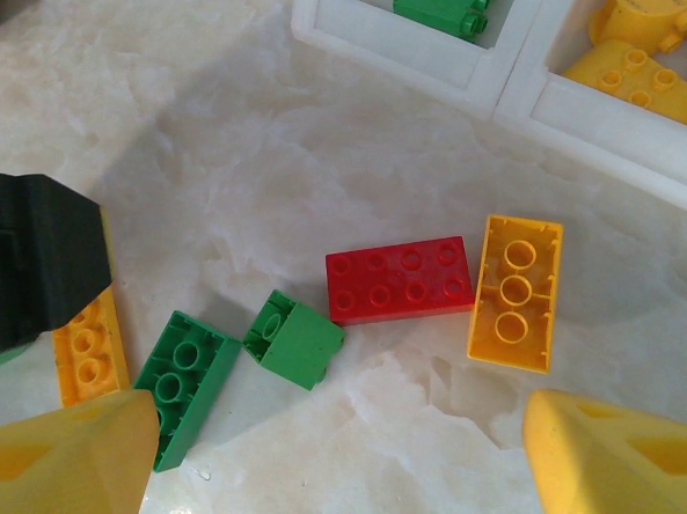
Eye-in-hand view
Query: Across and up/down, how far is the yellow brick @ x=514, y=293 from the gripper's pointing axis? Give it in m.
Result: right: 0.075 metres / down: 0.033 metres
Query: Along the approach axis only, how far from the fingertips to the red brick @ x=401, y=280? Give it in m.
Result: 0.107 metres
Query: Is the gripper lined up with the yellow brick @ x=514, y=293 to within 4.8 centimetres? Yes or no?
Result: no
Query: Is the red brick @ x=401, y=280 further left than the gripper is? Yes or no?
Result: no
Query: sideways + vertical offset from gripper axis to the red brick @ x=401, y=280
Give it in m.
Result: right: 0.028 metres / down: 0.032 metres
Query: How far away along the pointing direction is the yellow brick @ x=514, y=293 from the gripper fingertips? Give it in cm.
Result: 9.7 centimetres
